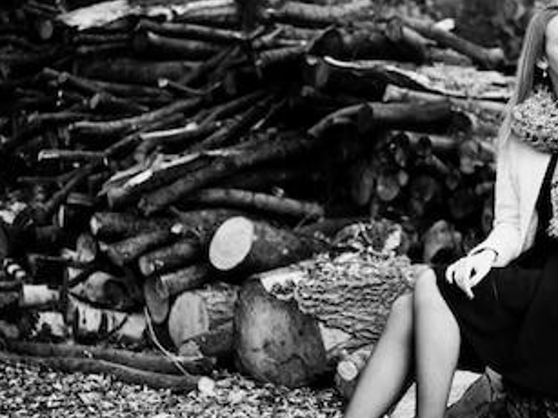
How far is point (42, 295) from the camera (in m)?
6.008
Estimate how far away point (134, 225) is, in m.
5.562
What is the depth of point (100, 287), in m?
5.699
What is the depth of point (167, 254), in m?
5.359
